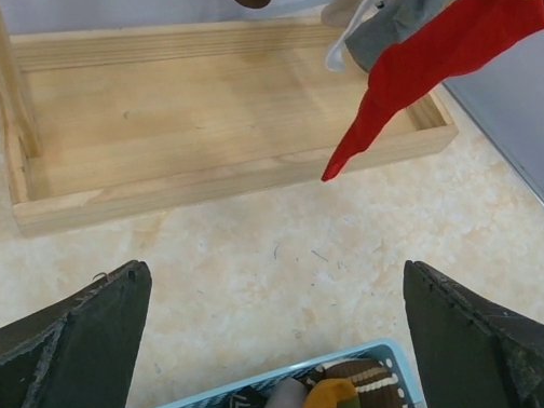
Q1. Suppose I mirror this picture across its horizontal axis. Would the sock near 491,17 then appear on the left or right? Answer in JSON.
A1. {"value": "right"}

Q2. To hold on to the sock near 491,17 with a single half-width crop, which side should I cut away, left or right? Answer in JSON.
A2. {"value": "left"}

